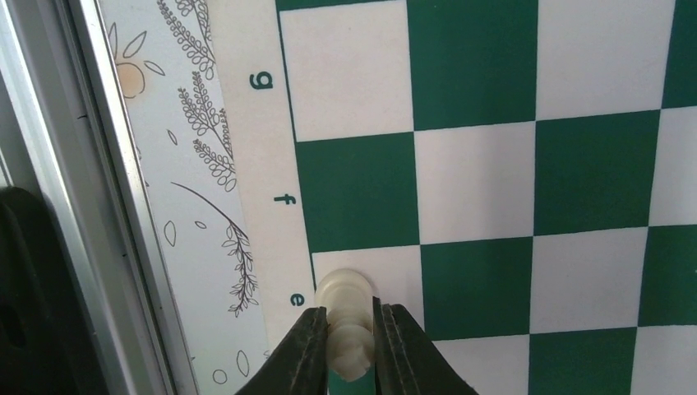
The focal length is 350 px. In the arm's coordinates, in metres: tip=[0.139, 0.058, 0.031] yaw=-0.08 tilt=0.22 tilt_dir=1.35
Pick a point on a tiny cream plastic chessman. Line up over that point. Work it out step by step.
Tiny cream plastic chessman: pixel (344, 291)
Where the gripper would land: (357, 326)
Error right in the picture ≈ -0.003 m
Error up in the picture ≈ 0.001 m
Picture right, in the arm's axes = (cos(yaw), sin(yaw)) = (cos(-0.08), sin(-0.08)) = (0.997, -0.080)
Picture up, in the arm's axes = (-sin(yaw), cos(yaw)) = (0.080, 0.997)
Move = error right * picture right + error up * picture up = -0.003 * (0.997, -0.080) + 0.001 * (0.080, 0.997) = (-0.003, 0.001) m
New position = tip + move = (0.139, 0.058) + (-0.003, 0.001) = (0.136, 0.059) m
Length of the move = sqrt((-0.003)^2 + 0.001^2) = 0.003 m
Lined up already (within 0.02 m)? 0.003 < 0.02, so yes
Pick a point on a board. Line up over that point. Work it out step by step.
Board: pixel (463, 132)
Where the gripper would land: (357, 326)
Error right in the picture ≈ 0.034 m
Error up in the picture ≈ 0.050 m
Picture right, in the arm's axes = (cos(yaw), sin(yaw)) = (cos(-0.08), sin(-0.08)) = (0.997, -0.080)
Picture up, in the arm's axes = (-sin(yaw), cos(yaw)) = (0.080, 0.997)
Move = error right * picture right + error up * picture up = 0.034 * (0.997, -0.080) + 0.050 * (0.080, 0.997) = (0.038, 0.047) m
New position = tip + move = (0.139, 0.058) + (0.038, 0.047) = (0.177, 0.105) m
Length of the move = sqrt(0.038^2 + 0.047^2) = 0.060 m
Lined up already (within 0.02 m)? 0.060 >= 0.02, so no
